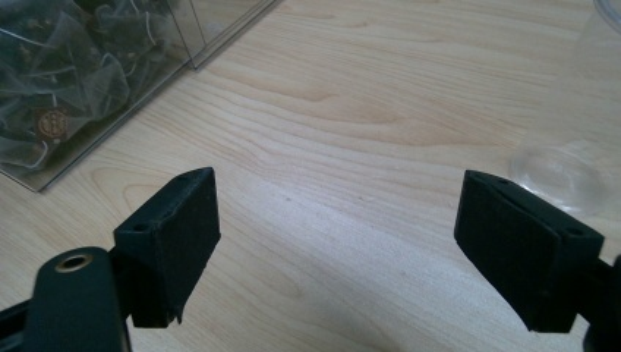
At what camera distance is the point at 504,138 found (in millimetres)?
198

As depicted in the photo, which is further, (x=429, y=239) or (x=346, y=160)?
(x=346, y=160)

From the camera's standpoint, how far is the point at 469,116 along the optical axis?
0.690 ft

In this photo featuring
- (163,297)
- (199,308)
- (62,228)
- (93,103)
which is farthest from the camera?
(93,103)

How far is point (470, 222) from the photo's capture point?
9.1 centimetres

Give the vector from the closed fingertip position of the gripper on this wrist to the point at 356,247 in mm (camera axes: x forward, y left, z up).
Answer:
(50, -15, -30)

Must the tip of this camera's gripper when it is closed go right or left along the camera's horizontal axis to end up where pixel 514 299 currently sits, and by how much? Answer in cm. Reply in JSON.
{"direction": "right", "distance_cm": 4.0}

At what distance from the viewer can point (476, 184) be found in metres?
0.088

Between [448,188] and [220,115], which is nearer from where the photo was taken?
[448,188]

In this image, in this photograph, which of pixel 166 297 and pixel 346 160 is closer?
pixel 166 297

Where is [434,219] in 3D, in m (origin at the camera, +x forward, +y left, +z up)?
(0.169, -0.066, -0.023)

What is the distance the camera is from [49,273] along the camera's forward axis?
0.189 ft

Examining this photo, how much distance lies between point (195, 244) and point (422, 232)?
122mm

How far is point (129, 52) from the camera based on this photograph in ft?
0.686

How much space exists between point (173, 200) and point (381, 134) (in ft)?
0.508

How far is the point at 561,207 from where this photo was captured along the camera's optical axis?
6.61 inches

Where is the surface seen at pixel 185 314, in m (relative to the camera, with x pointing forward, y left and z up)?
(0.148, 0.058, -0.065)

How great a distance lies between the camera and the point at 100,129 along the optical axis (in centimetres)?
21.0

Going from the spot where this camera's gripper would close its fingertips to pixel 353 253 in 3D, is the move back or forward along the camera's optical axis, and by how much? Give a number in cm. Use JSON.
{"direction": "forward", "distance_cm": 4.9}

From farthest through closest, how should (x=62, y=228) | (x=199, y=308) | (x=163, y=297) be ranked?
(x=62, y=228)
(x=199, y=308)
(x=163, y=297)

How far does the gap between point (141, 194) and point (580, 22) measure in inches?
14.25

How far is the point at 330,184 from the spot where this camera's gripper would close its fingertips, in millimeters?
73

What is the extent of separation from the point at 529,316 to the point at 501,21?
28.5 cm

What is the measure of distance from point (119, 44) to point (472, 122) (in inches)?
9.14

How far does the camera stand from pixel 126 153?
0.209 m

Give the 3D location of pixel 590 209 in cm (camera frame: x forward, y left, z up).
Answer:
(16.6, -14.7, -1.7)

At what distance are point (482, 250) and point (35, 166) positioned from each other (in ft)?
0.761
